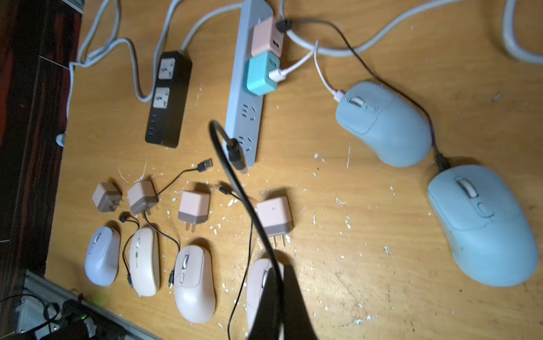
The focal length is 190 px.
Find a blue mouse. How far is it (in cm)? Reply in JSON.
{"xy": [381, 124], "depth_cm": 20.3}
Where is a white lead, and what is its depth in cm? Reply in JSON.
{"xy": [279, 74], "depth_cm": 22.9}
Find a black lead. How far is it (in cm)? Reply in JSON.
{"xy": [441, 162], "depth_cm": 20.6}
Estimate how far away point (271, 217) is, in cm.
24.8
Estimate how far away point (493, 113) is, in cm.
19.8
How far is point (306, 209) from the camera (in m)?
0.260
